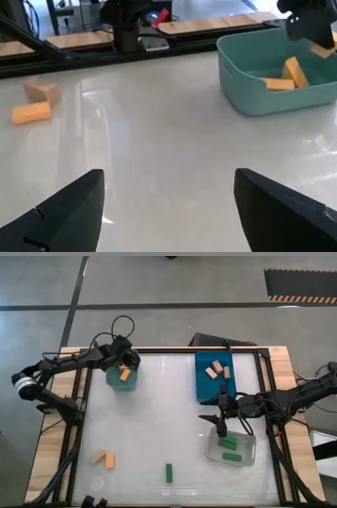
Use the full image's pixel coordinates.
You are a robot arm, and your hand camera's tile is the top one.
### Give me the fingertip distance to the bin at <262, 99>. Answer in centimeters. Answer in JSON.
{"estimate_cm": 37.7}

